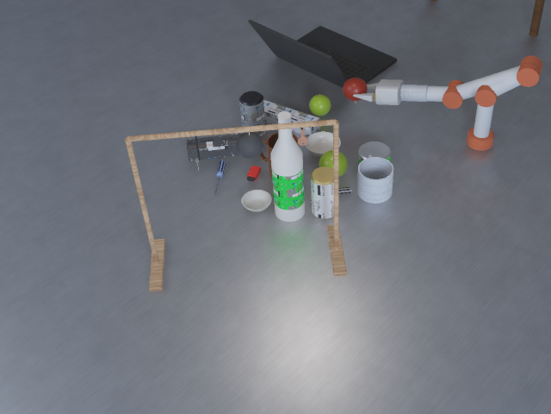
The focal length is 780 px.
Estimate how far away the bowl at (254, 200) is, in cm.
203.4
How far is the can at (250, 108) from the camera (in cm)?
214.5
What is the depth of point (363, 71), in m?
2.39
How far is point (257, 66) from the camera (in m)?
2.46
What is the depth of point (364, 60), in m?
2.43
